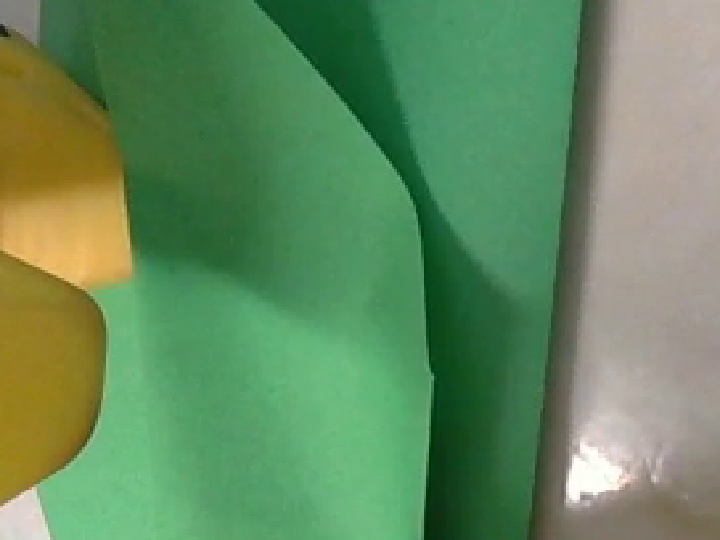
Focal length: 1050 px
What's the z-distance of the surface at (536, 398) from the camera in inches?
4 in.
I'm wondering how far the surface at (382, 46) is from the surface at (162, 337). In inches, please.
2 in.
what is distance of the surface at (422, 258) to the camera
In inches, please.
4 in.
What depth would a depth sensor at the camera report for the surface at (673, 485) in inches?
3 in.
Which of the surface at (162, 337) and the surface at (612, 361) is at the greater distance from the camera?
The surface at (162, 337).
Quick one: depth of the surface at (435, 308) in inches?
4 in.
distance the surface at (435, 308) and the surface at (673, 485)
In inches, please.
1 in.
